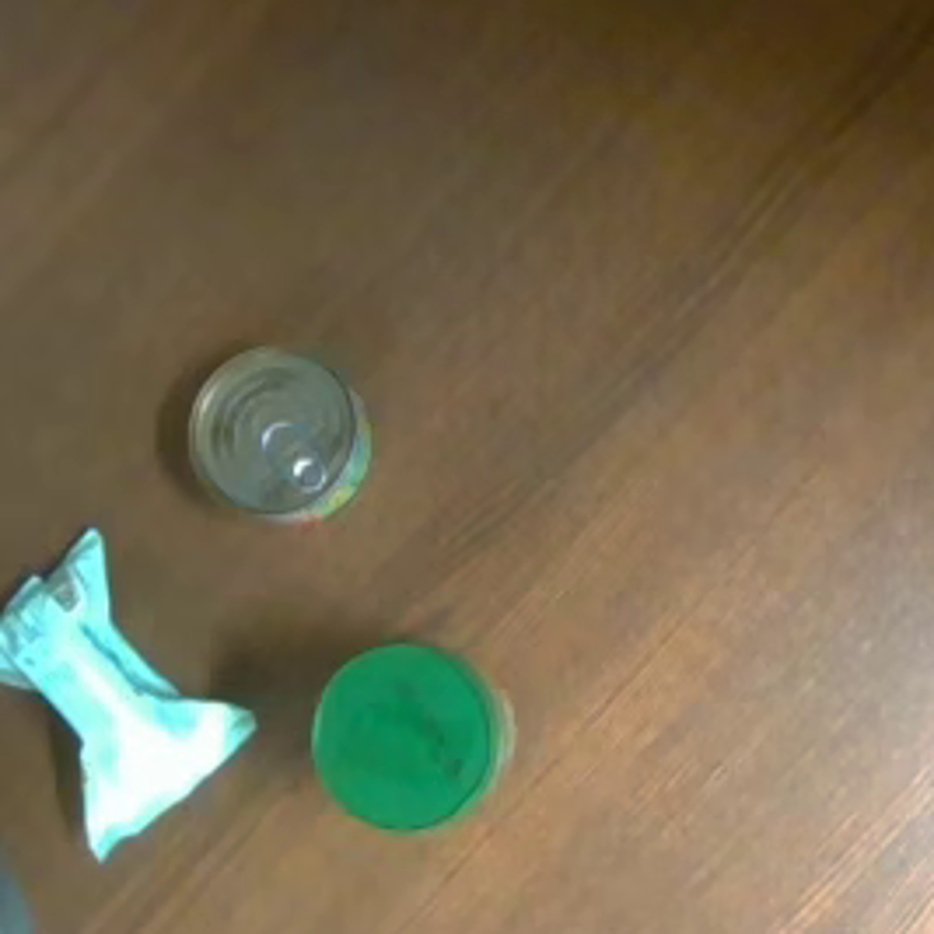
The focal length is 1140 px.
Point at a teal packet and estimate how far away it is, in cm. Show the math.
Pixel: (159, 736)
Opposite edges: (14, 597), (181, 794)
Size in pixels = √((181 − 14)² + (794 − 597)²) = 258 px
Physical size ≈ 11.3 cm
Depth = focal length × physical size ÷ size in pixels = 1140 × 11.3 ÷ 258 = 49.9 cm
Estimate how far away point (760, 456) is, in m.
0.487
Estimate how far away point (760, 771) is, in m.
0.460
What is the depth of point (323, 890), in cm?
47.8
